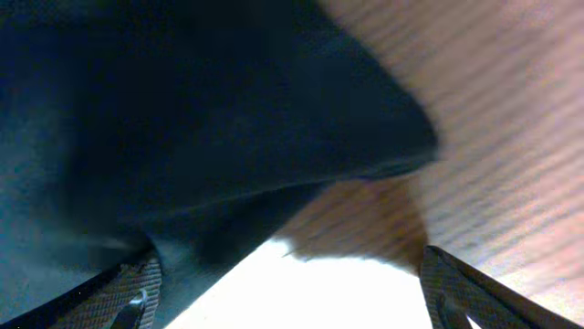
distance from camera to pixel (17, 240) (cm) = 10
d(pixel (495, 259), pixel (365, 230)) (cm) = 4
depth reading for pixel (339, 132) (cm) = 9
